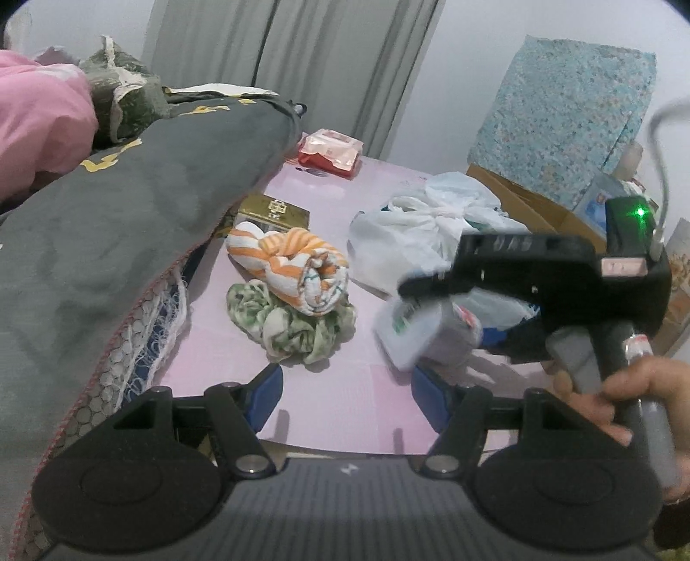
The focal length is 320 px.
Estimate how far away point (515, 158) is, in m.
1.591
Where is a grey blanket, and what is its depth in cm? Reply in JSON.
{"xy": [85, 248], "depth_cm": 15.0}
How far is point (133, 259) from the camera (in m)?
0.170
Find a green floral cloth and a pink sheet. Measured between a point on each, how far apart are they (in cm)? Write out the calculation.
Green floral cloth: at (271, 322), depth ≈ 20.0 cm
Pink sheet: at (350, 402), depth ≈ 20.7 cm
Difference in the image plane ≈ 7.4 cm
Depth difference = 20.7 − 20.0 = 0.7 cm
Distance = √(difference in the image plane² + depth difference²) = √(7.4² + 0.7²) = 7.4 cm
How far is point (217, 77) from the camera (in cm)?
194.4
